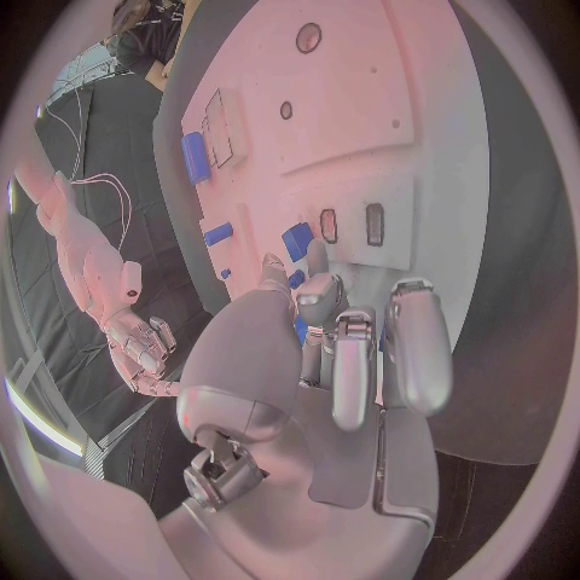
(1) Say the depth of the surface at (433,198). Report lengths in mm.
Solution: 75 mm.
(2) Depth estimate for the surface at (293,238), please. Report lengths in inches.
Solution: 5.0 in.
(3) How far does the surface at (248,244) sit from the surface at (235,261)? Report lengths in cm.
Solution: 5.1 cm.
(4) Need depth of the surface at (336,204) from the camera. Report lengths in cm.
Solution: 11.7 cm.
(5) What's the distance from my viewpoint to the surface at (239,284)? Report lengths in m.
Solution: 0.272 m.
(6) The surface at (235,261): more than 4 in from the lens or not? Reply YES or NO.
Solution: YES.
